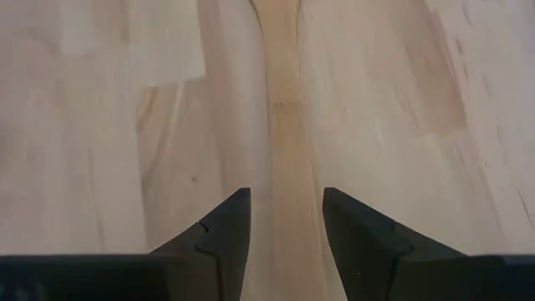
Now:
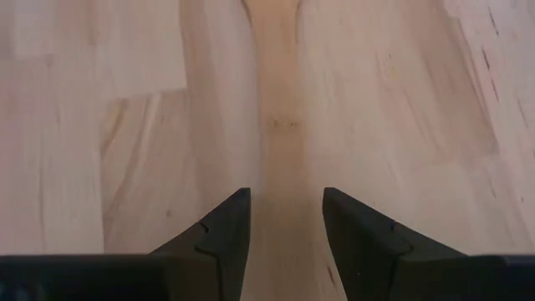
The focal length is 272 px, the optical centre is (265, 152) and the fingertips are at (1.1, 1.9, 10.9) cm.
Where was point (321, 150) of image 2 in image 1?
[319, 127]
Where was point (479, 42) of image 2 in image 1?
[453, 31]
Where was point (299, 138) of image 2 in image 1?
[300, 116]
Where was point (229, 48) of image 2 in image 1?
[240, 42]
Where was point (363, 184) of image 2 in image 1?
[354, 156]
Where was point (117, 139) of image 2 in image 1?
[149, 121]
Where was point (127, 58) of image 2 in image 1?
[154, 52]
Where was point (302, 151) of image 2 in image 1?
[303, 128]
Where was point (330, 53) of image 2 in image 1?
[326, 44]
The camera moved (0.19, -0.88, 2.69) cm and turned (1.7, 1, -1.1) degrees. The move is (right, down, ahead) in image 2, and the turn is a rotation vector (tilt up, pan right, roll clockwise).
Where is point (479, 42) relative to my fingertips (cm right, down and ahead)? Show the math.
Same point in image 1: (453, 31)
Lens distortion: small
Corrected for the turn = (453, 31) rotated by (-1.7, -1, 1.1) degrees = (446, 45)
Shift in x = 446 - 479 = -33 px
Pixels from centre = 446 - 265 = 181 px
Depth = (focal length * move right - pixels from centre * move ahead) / shift = (272 * 0.19 - 181 * 2.69) / (-33) = (51.68 - 486.89) / (-33) = -435.21 / (-33) = 13.2 cm
Right of the camera: about 10.6 cm
Down from the camera: about -5.4 cm
From the fingertips = (right, down, depth) - fingertips = (10.6, -5.4, 13.2) - (1.1, 1.9, 10.9) = (9.5, -7.3, 2.3) cm
If I closed now, would that point be between the fingertips? no
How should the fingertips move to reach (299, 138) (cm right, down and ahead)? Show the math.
Same point in image 1: (300, 116)
Lens distortion: small
Corrected for the turn = (300, 116) rotated by (-1.7, -1, 1.1) degrees = (296, 125)
Shift in y = 125 - 138 = -13 px
Pixels from centre = 125 - 152 = -27 px
Depth = (focal length * move down - pixels from centre * move ahead) / shift = (272 * (-0.88) - (-27) * 2.69) / (-13) = (-239.36 - (-72.63)) / (-13) = -166.73 / (-13) = 12.8 cm
Right of the camera = (x - centre x) * depth / focal length = (299 - 265) * 12.8 / 272 = 1.6 cm
Down from the camera = (y - centre y) * depth / focal length = (138 - 152) * 12.8 / 272 = -0.7 cm
From the fingertips = (right, down, depth) - fingertips = (1.6, -0.7, 12.8) - (1.1, 1.9, 10.9) = (0.5, -2.6, 1.9) cm
If I closed now, would that point be between the fingertips? no
